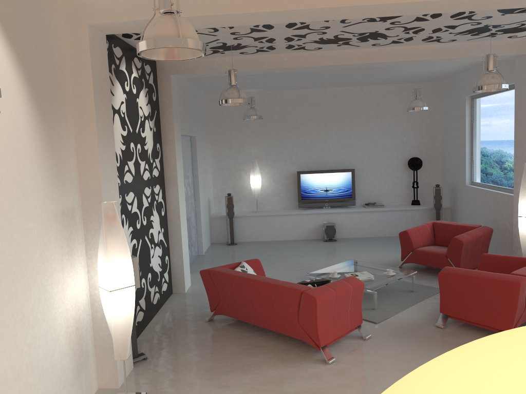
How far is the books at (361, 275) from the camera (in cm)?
638.7
